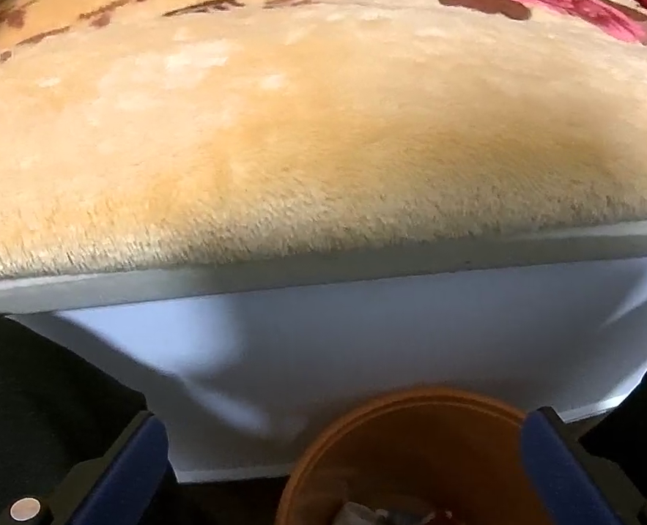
The distance between the lens and the point at x=80, y=334 is 23.6 centimeters.
The estimated distance from the point at x=585, y=87 to the point at x=571, y=9 is 34.3 centimeters.
When the point at x=585, y=87 and the point at x=206, y=409 are compared by camera distance, the farther is the point at x=206, y=409.
In this image, the depth of the point at x=571, y=9 is roughly 39.4 centimeters.
The point at x=317, y=464 lies at a distance from the point at x=564, y=147 of about 26.7 centimeters.
Along the camera's viewing axis, the point at x=479, y=447 is 36.6 centimeters out.
Comparing the point at x=564, y=147 with the point at x=317, y=464, the nearer to the camera is the point at x=564, y=147.
